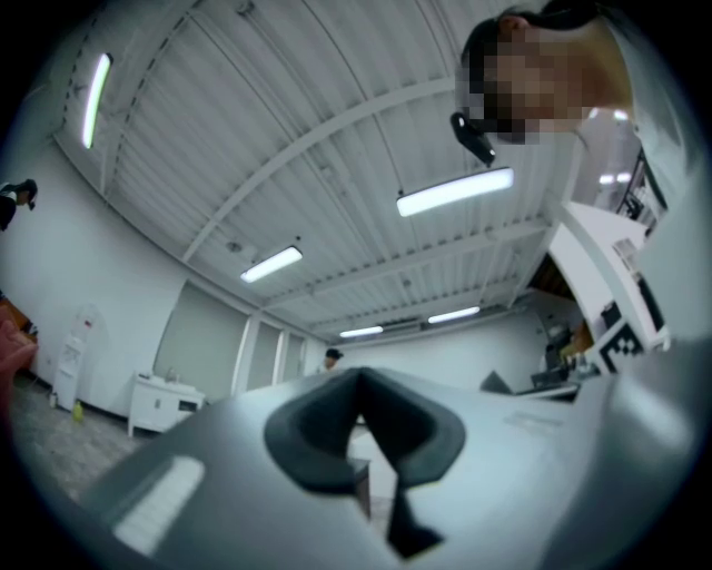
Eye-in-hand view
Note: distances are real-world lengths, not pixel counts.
[request] dist the spot at (405, 355) to the spot at (407, 251)?
[reply] roughly 3.41 metres
[request] Identify whichever of the spot at (303, 344) and the spot at (245, 312) lies farther from the camera.
[reply] the spot at (303, 344)
[request] Is the spot at (405, 355) farther from the camera than the spot at (407, 251)?
[reply] yes
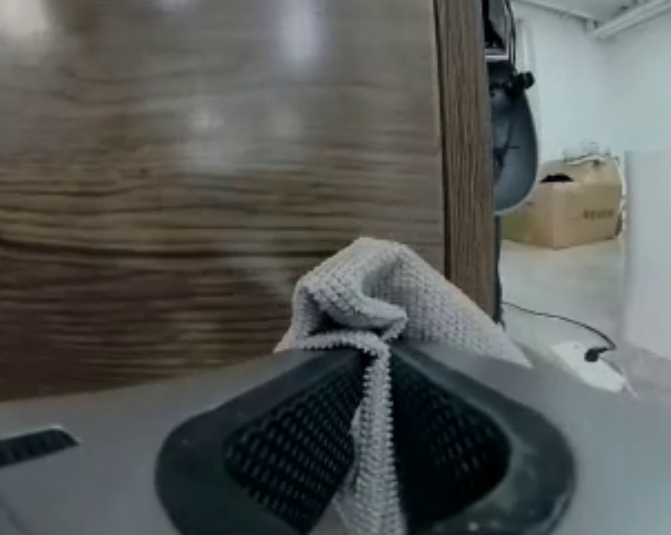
[request] dist the spot at (652, 32) to the spot at (645, 120)?
[reply] roughly 1.13 metres
[request] Identify whichever of the spot at (601, 347) and the spot at (645, 120) lies farther from the camera.
[reply] the spot at (645, 120)
[request] Is the spot at (621, 105) farther from the camera than the spot at (647, 234)?
[reply] yes
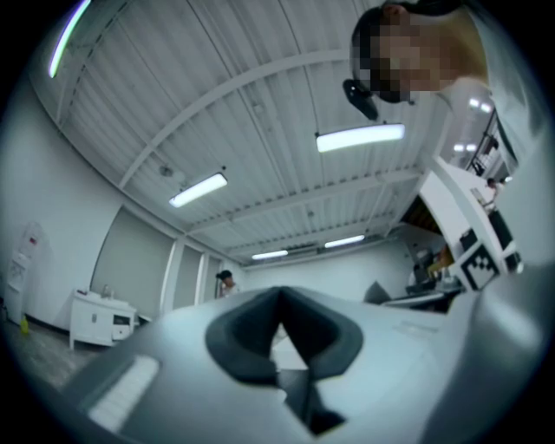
[request] dist the spot at (220, 210) to the spot at (281, 282)?
[reply] roughly 3.46 metres
[request] Identify whichever of the spot at (281, 282) and the spot at (349, 292) lies farther from the camera.
[reply] the spot at (281, 282)
[request] Is the spot at (386, 264) farther from the camera than the spot at (288, 147)?
[reply] yes
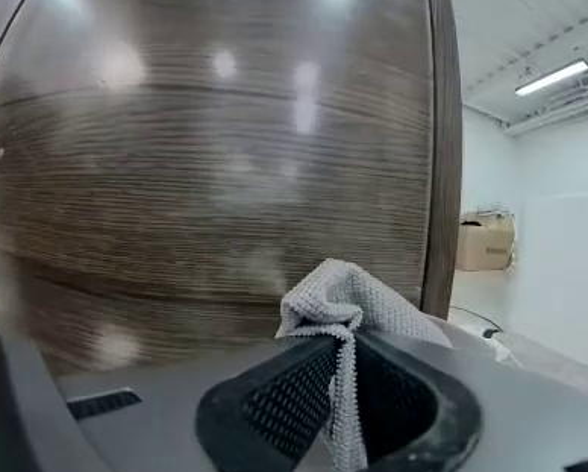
[request] dist the spot at (531, 43) to the spot at (487, 170)?
[reply] roughly 2.20 metres
[request] Identify whichever of the spot at (464, 251) and the spot at (526, 135) lies farther from the camera.
[reply] the spot at (526, 135)
[request] Is the spot at (549, 151) farther from the camera than the spot at (481, 261)?
[reply] yes
